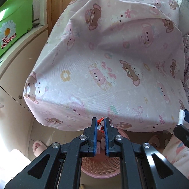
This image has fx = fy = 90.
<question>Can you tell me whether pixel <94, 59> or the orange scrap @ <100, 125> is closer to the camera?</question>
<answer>The orange scrap @ <100, 125></answer>
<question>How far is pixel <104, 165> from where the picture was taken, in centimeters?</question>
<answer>36.6 cm</answer>
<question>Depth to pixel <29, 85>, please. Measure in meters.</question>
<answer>0.171 m</answer>
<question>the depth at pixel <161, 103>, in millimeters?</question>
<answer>198 mm</answer>
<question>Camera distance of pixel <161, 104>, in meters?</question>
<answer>0.197 m</answer>
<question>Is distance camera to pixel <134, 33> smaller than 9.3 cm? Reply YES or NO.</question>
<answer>NO</answer>
